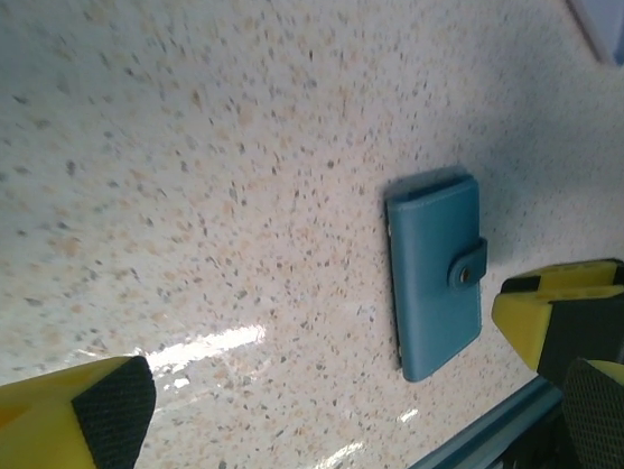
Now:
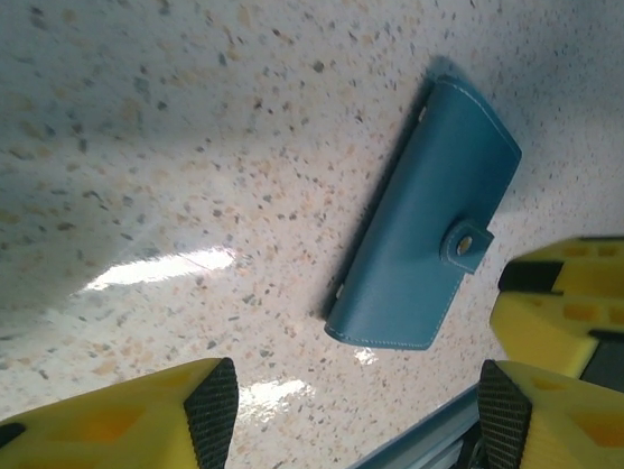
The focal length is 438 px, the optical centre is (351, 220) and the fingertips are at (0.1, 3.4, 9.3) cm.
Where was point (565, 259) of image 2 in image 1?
[541, 274]
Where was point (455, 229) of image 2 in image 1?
[454, 269]
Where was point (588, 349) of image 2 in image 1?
[548, 310]
